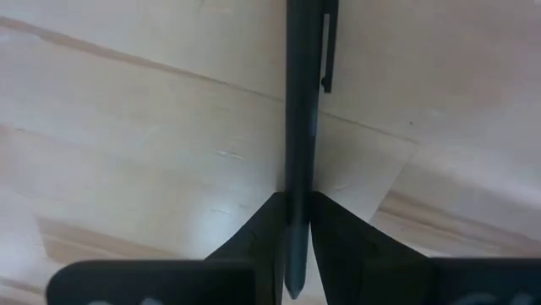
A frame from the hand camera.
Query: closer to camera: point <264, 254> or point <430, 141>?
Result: point <264, 254>
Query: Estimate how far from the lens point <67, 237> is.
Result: 12.6 centimetres
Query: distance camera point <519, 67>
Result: 7.0 centimetres
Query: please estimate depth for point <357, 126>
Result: 8.3 centimetres
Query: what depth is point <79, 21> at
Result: 7.7 centimetres
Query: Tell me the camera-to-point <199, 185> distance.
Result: 10.1 centimetres
